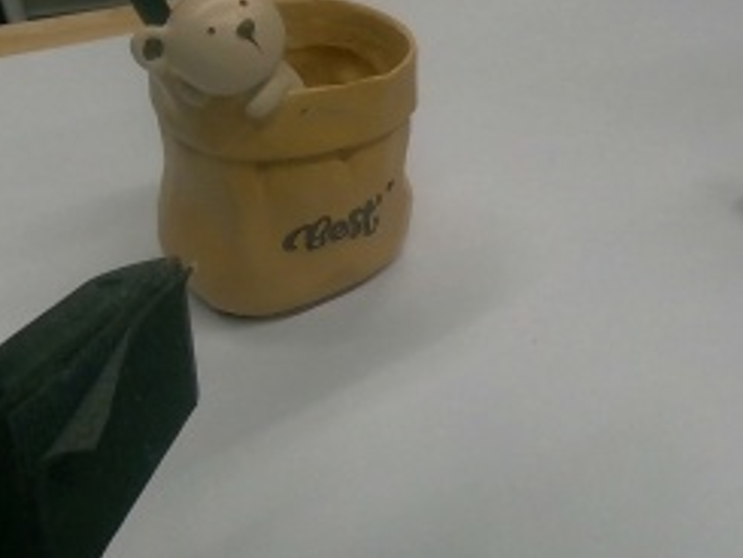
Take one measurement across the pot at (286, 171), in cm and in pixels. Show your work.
True size ≈ 7.1 cm
Edges: (162, 134), (407, 134)
Apparent size = 407 - 162 = 245 px
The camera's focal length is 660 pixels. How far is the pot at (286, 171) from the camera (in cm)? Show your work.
Depth = focal length · true size / apparent size = 660 · 7.1 / 245 = 19.1 cm
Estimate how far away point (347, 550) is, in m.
0.158
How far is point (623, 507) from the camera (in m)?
0.172
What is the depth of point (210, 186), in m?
0.182
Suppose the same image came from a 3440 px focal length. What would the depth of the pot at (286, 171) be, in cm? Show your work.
Depth = focal length · true size / apparent size = 3440 · 7.1 / 245 = 99.7 cm
